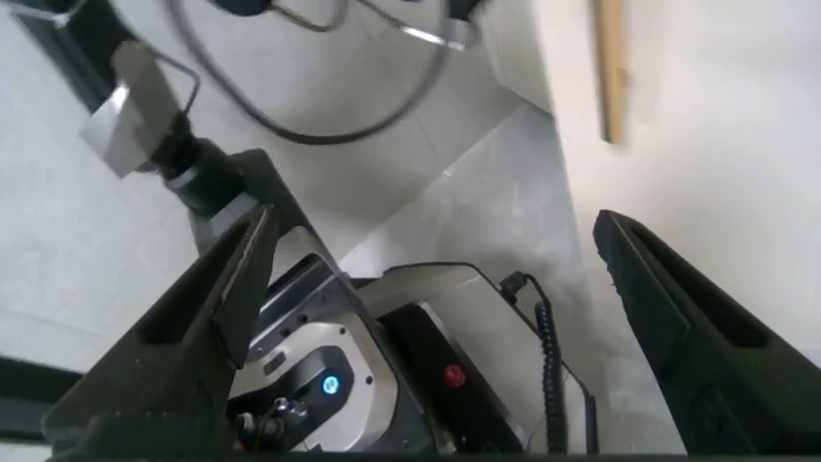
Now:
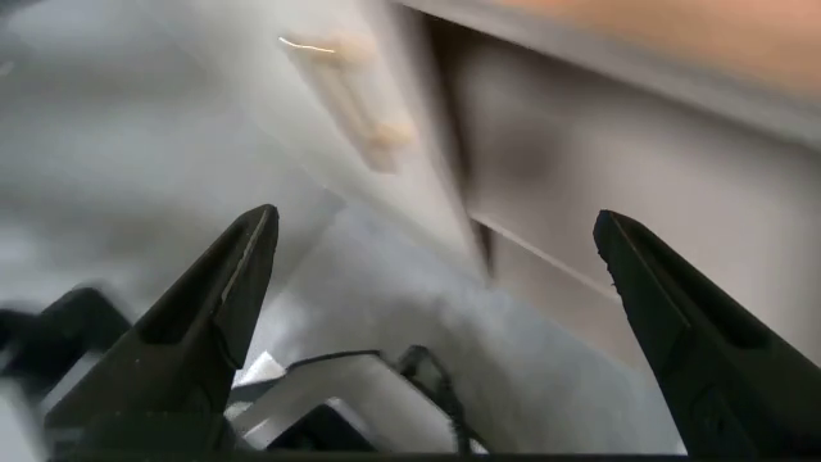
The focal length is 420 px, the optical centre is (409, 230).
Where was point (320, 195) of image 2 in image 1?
[472, 104]
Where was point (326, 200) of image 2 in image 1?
[477, 111]
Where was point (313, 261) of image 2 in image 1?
[452, 172]
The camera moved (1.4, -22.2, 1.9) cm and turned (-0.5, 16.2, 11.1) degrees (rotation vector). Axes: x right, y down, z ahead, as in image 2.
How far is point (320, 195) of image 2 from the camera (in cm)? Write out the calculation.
In image 1: (472, 104)
Lens distortion: small
Corrected for the turn = (472, 104) rotated by (0.5, -16.2, -11.1) degrees = (327, 101)
Parallax in y = 101 - 195 = -94 px
Pixels from centre = 101 - 230 = -129 px
Depth = (focal length * move down - pixels from centre * move ahead) / parallax = (420 * (-22.2) - (-129) * 1.9) / (-94) = (-9324 - (-245.1)) / (-94) = -9078.9 / (-94) = 96.6 cm
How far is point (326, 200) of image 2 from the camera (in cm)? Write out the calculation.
In image 1: (477, 111)
Lens distortion: small
Corrected for the turn = (477, 111) rotated by (0.5, -16.2, -11.1) degrees = (333, 107)
Parallax in y = 107 - 200 = -93 px
Pixels from centre = 107 - 230 = -123 px
Depth = (focal length * move down - pixels from centre * move ahead) / parallax = (420 * (-22.2) - (-123) * 1.9) / (-93) = (-9324 - (-233.7)) / (-93) = -9090.3 / (-93) = 97.7 cm
